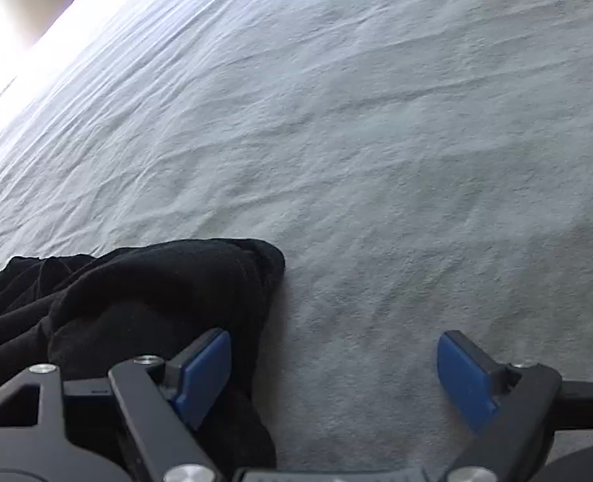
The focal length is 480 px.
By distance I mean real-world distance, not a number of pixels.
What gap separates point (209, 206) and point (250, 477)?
239 millimetres

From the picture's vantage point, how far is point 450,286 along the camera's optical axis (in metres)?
0.174

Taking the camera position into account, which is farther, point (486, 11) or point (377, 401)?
point (486, 11)

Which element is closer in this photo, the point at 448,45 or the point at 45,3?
the point at 448,45

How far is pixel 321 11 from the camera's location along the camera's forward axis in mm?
390

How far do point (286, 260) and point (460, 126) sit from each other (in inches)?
4.25

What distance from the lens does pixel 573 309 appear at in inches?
5.59

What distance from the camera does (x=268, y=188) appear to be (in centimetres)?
26.9

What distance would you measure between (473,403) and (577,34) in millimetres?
232

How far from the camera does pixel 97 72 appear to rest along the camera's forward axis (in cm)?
64.9

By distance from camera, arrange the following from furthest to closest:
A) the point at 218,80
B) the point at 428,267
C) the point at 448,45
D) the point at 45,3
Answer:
the point at 45,3, the point at 218,80, the point at 448,45, the point at 428,267

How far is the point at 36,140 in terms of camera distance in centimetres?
59.8

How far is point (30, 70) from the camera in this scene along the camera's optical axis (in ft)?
3.683

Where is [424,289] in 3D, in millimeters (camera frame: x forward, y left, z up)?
(179, -48, -19)

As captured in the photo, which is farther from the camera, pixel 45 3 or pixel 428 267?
pixel 45 3

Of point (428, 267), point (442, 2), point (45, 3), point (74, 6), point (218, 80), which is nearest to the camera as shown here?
point (428, 267)

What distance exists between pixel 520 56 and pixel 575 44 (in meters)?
0.034

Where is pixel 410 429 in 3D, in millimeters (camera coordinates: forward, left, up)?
(149, -37, -63)

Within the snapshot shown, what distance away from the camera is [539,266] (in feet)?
0.521

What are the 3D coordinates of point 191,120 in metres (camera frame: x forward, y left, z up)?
(0.370, 0.084, 0.095)

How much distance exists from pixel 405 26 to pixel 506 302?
0.756 feet

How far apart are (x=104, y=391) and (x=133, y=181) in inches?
11.71

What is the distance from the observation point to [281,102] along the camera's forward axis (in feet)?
1.059
